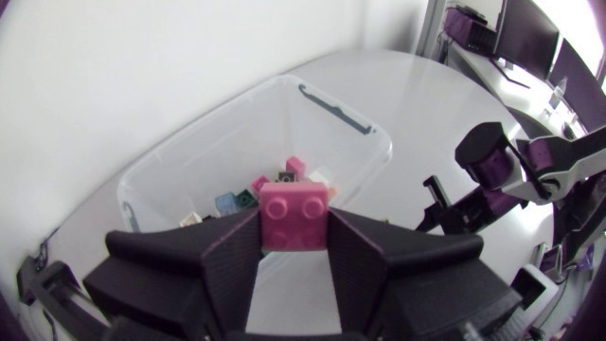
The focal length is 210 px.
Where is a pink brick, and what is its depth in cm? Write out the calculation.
Pixel: (295, 166)
Edges: (287, 159), (304, 174)
Size in the image = √((304 - 287)² + (174 - 159)²) = 23 px
Physical size ≈ 4.0 cm
Distance = focal length × physical size / size in the image = 210 × 4.0 / 23 = 36.5 cm
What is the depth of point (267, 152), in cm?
35.6
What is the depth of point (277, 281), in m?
0.285
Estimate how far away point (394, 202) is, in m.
0.354
